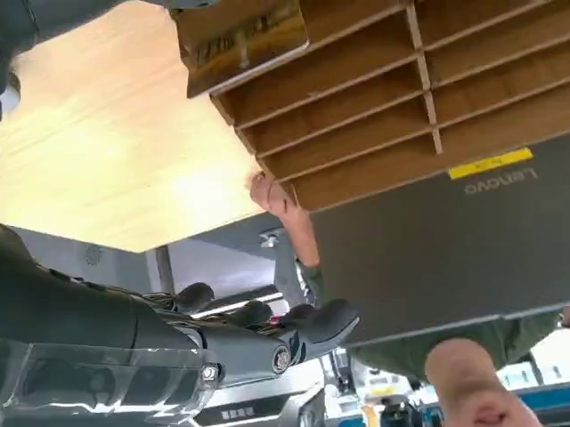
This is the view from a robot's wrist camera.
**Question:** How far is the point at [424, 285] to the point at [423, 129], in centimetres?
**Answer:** 16.6cm

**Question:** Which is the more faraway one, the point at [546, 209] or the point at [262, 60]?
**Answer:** the point at [546, 209]

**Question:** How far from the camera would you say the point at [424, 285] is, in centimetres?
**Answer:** 34.0cm

